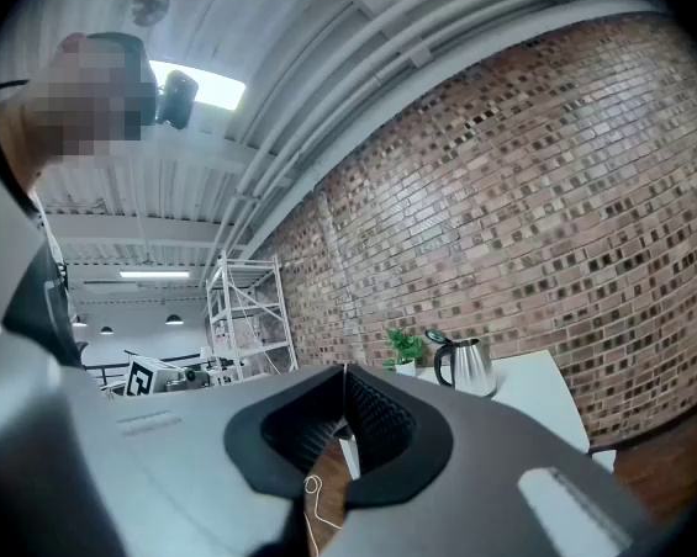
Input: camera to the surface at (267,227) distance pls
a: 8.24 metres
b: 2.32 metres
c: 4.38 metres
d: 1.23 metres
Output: b
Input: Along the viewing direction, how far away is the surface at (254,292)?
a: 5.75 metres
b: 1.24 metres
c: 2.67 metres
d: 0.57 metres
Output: c
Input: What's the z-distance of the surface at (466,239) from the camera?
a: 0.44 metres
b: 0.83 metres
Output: b
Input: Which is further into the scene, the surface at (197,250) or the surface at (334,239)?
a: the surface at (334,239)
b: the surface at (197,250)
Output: b
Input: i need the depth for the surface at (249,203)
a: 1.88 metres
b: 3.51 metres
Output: a
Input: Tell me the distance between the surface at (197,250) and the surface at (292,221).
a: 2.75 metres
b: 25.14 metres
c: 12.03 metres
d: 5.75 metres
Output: a
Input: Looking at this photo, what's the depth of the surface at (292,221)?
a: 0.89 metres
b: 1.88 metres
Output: b
